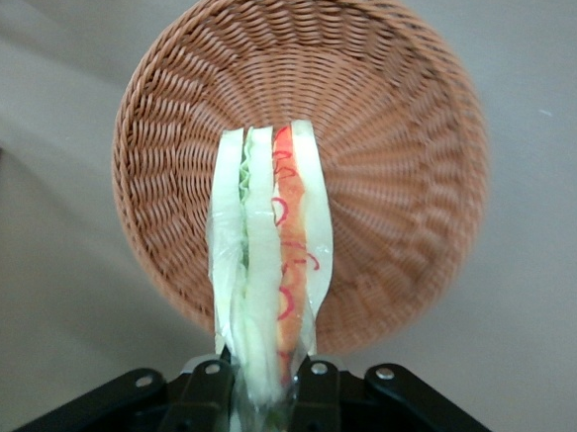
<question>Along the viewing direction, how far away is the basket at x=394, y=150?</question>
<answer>Roughly 31.4 centimetres.</answer>
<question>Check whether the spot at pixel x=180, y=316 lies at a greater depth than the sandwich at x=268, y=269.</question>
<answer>Yes.</answer>
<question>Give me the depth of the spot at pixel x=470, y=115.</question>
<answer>Roughly 26.1 centimetres.</answer>
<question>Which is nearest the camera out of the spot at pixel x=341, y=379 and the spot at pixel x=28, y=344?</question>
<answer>The spot at pixel x=341, y=379.</answer>
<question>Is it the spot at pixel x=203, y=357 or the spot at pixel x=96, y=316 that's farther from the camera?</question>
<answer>The spot at pixel x=96, y=316.</answer>
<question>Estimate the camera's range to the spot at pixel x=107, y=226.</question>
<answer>Roughly 39.4 centimetres.</answer>
